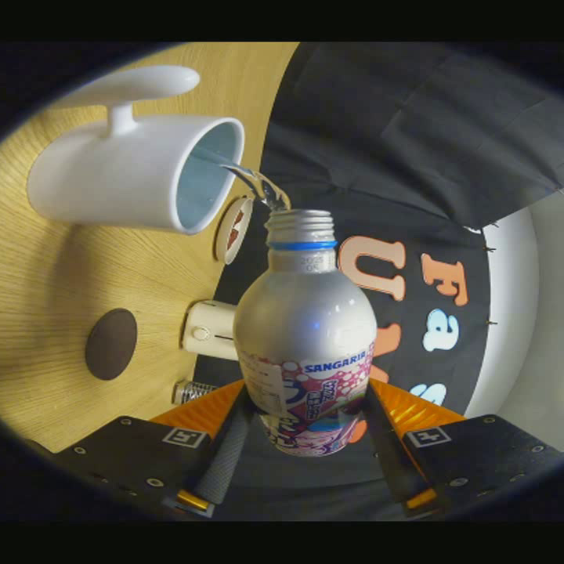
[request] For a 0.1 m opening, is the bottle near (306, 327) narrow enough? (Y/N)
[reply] Y.
